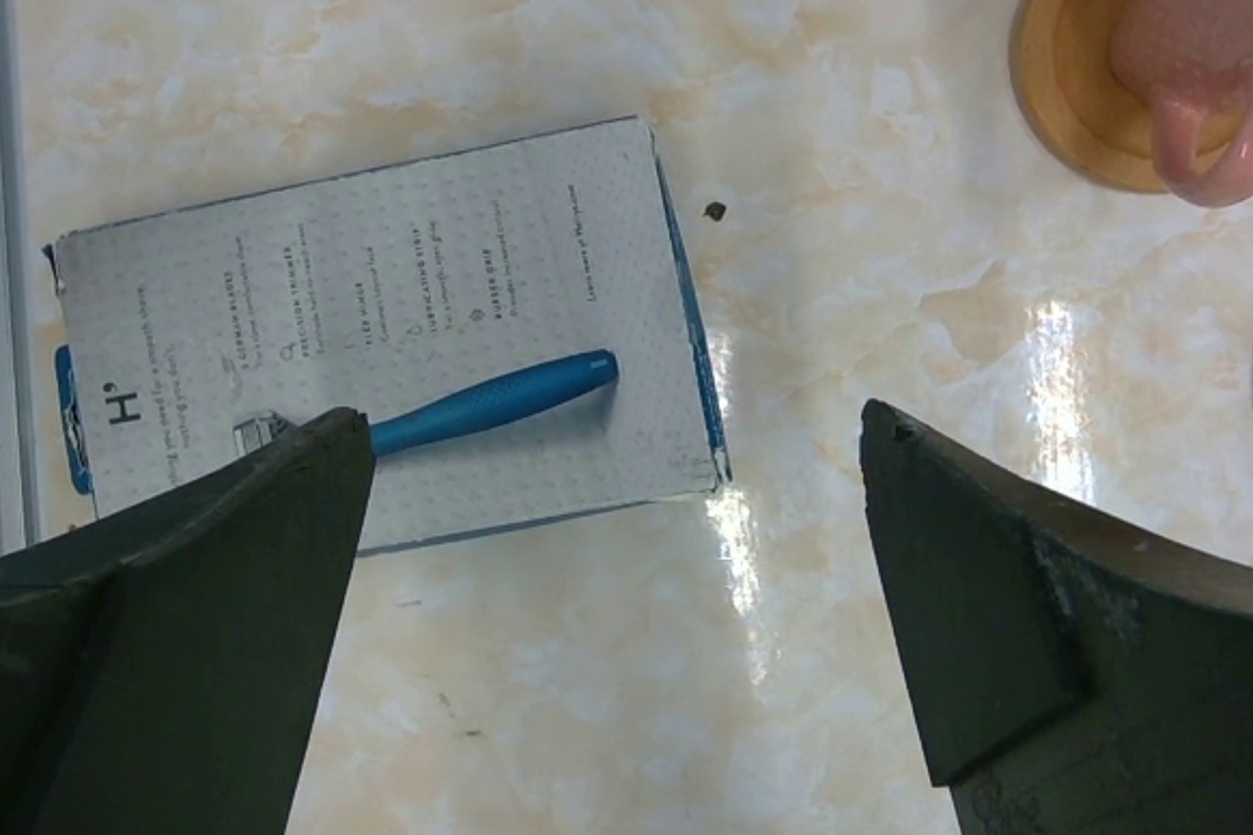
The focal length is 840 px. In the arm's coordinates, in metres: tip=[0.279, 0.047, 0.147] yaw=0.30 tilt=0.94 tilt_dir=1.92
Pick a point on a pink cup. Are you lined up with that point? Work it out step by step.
Pink cup: pixel (1200, 37)
Spot straight below the gripper: (634, 409)
Offset right in the image ~ 0.147 m
Offset up in the image ~ 0.097 m
Image right, in the arm's axes = (cos(yaw), sin(yaw)) = (cos(0.30), sin(0.30)) = (0.955, 0.296)
Image up, in the arm's axes = (-sin(yaw), cos(yaw)) = (-0.296, 0.955)
Move = offset right * image right + offset up * image up = 0.147 * (0.955, 0.296) + 0.097 * (-0.296, 0.955) = (0.112, 0.136) m
Target = tip + move = (0.279, 0.047) + (0.112, 0.136) = (0.391, 0.183) m
Distance to move = sqrt(0.112**2 + 0.136**2) = 0.176 m
Lined up (within 0.02 m)? 0.176 >= 0.02, so no
